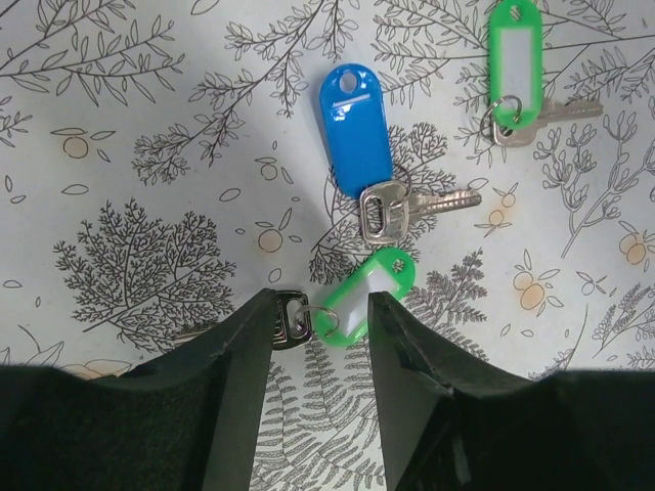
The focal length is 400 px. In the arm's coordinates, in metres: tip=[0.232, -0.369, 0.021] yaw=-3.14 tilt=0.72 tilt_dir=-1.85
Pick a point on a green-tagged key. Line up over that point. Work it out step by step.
Green-tagged key: at (353, 298)
Spot straight below the gripper: (314, 292)
Offset right in the image ≈ 0.015 m
Offset up in the image ≈ -0.002 m
Image right, in the arm's axes = (cos(yaw), sin(yaw)) = (cos(-3.14), sin(-3.14)) = (-1.000, -0.002)
Image up, in the arm's axes = (-sin(yaw), cos(yaw)) = (0.002, -1.000)
Move = offset right × image right + offset up × image up = 0.015 × (-1.000, -0.002) + (-0.002) × (0.002, -1.000) = (-0.015, 0.002) m
Goal = tip + move = (0.232, -0.369) + (-0.015, 0.002) = (0.217, -0.367) m
Length of the move = √((-0.015)² + 0.002²) = 0.015 m
Lined up to begin with (within 0.02 m)? 0.015 < 0.02, so yes
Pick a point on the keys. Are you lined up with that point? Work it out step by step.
Keys: at (386, 212)
Spot straight below the gripper: (314, 292)
Offset right in the image ≈ 0.028 m
Offset up in the image ≈ 0.032 m
Image right, in the arm's axes = (cos(yaw), sin(yaw)) = (cos(-3.14), sin(-3.14)) = (-1.000, -0.002)
Image up, in the arm's axes = (-sin(yaw), cos(yaw)) = (0.002, -1.000)
Move = offset right × image right + offset up × image up = 0.028 × (-1.000, -0.002) + 0.032 × (0.002, -1.000) = (-0.028, -0.032) m
Goal = tip + move = (0.232, -0.369) + (-0.028, -0.032) = (0.204, -0.401) m
Length of the move = √((-0.028)² + (-0.032)²) = 0.043 m
Lined up (within 0.02 m)? 0.043 ≥ 0.02, so no
